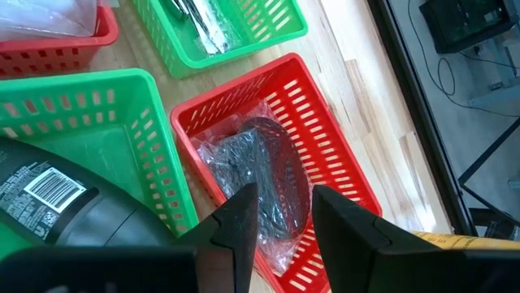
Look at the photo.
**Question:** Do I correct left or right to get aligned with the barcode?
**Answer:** Left

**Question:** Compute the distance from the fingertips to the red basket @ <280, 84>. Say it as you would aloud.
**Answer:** Five inches

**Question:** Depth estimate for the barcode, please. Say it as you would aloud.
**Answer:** Five inches

